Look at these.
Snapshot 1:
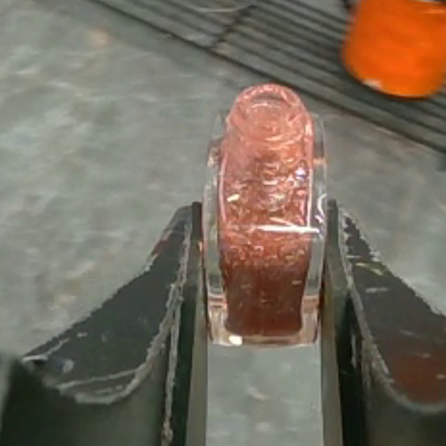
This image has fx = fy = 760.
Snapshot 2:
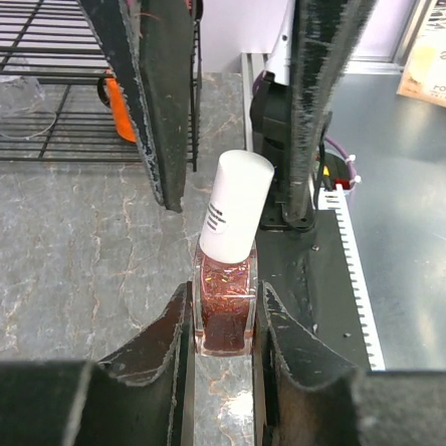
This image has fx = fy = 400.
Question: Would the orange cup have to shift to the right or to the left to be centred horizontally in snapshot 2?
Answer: right

